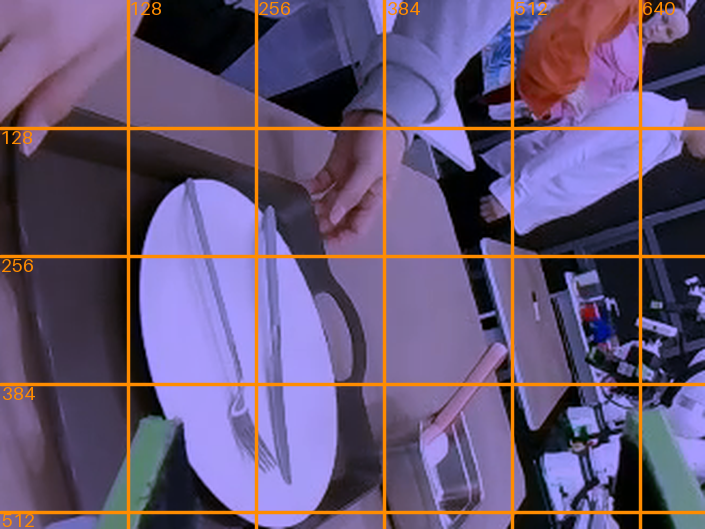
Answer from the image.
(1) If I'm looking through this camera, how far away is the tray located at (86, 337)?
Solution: 42.5cm.
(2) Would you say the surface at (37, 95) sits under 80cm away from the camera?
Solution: Yes.
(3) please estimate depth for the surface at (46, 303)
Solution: 40.1cm.
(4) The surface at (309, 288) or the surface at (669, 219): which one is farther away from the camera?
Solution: The surface at (669, 219).
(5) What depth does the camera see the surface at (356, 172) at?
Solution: 71.2cm.
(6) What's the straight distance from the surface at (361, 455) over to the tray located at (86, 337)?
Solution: 33.5cm.
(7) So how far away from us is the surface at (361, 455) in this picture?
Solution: 69.1cm.
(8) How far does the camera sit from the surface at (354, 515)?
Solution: 68.0cm.
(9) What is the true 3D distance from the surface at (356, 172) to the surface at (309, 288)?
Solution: 11.5cm.
